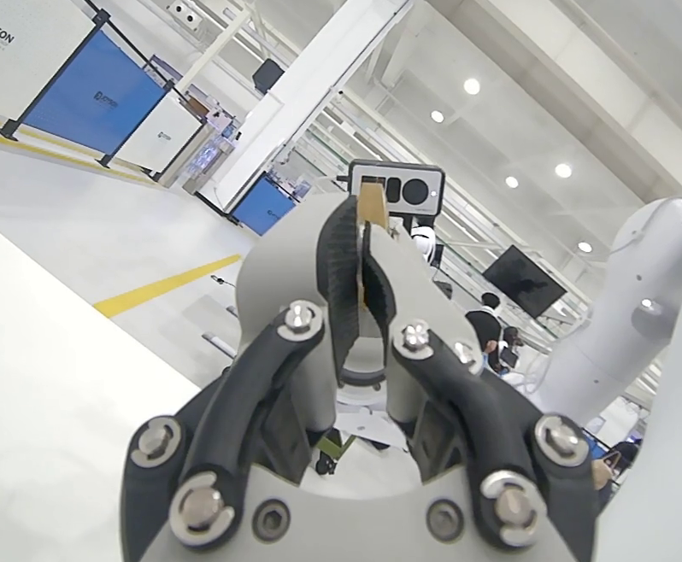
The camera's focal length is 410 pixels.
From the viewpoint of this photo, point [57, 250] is 215.0 centimeters away.
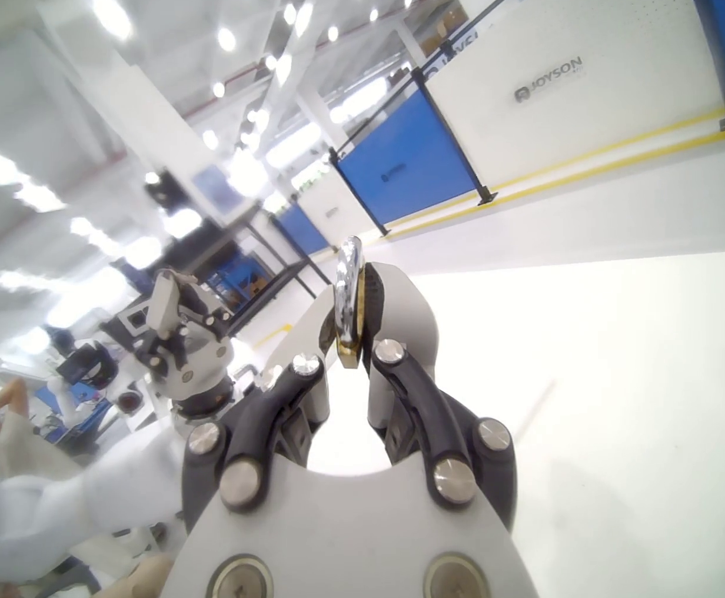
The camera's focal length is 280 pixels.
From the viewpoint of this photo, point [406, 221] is 335.3 centimeters away.
